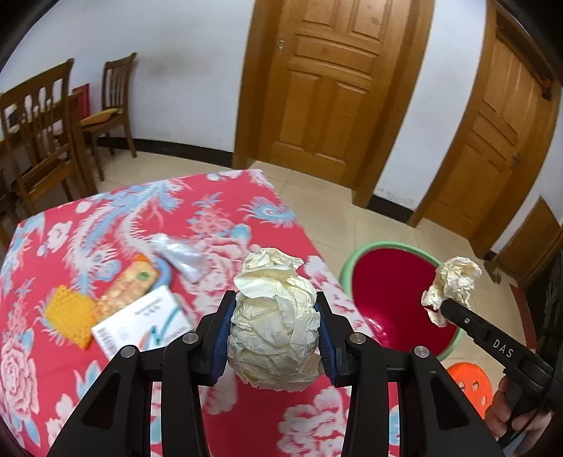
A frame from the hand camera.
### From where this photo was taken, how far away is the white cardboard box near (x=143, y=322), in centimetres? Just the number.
15.6

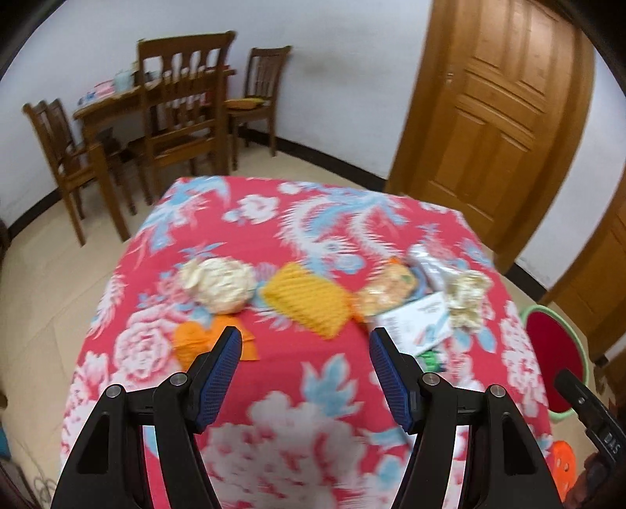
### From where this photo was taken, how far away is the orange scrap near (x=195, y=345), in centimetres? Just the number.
17.3

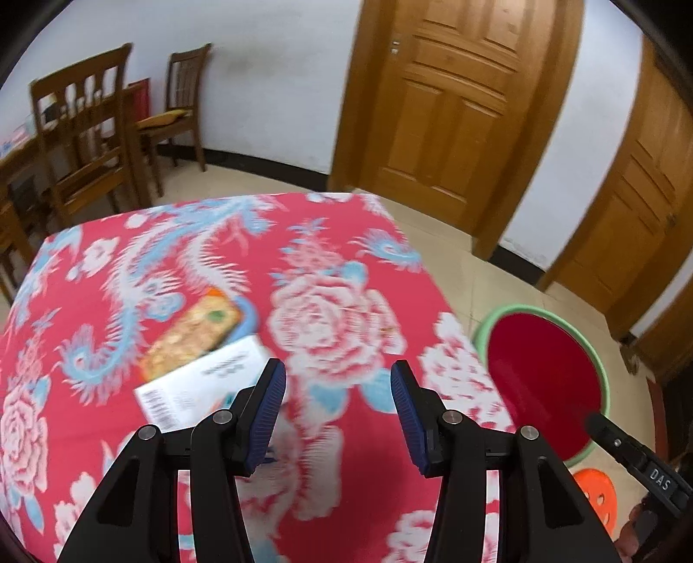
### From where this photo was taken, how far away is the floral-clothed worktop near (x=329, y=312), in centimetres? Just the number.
23.7

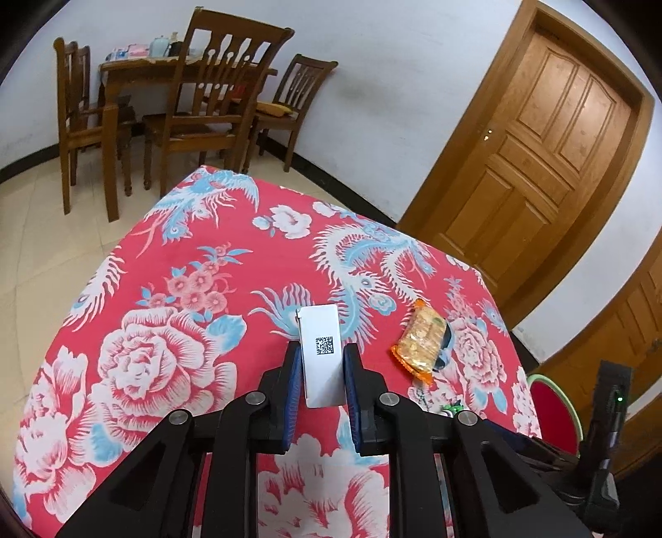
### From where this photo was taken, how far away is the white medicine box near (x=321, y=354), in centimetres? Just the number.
11.5

